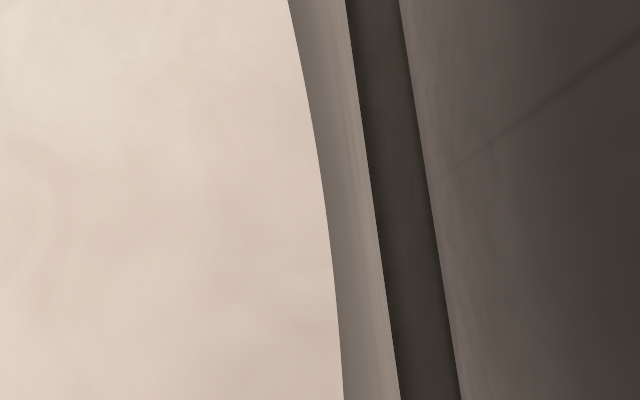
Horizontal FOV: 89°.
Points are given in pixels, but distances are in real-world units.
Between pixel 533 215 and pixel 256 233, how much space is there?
50.4 centimetres

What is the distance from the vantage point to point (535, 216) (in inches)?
8.09

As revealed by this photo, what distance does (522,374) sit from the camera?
0.264 meters

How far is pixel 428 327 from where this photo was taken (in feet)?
1.872

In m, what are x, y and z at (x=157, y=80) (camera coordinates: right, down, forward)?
(-0.347, -0.255, 0.701)

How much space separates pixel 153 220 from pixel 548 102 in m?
0.692

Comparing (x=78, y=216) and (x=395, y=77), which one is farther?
(x=78, y=216)

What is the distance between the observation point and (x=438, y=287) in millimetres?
572

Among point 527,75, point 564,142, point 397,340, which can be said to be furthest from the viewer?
point 397,340

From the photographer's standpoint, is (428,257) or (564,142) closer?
(564,142)

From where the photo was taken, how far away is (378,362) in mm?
53

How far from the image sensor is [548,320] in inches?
8.17

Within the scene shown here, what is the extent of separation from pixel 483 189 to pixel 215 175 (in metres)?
0.513

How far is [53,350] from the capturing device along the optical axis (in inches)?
27.41

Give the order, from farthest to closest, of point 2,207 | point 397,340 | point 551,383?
point 2,207 → point 397,340 → point 551,383

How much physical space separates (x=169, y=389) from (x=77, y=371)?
8.38 inches

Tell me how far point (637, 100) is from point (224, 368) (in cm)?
69.1

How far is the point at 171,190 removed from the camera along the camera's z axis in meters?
0.676

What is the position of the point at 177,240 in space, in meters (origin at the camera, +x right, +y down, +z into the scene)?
(-0.289, 0.082, 0.665)

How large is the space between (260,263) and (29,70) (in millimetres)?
714

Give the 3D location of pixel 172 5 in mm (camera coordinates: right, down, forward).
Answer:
(-318, -420, 708)

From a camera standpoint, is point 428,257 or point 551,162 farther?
point 428,257

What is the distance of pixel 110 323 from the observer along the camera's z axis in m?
0.678
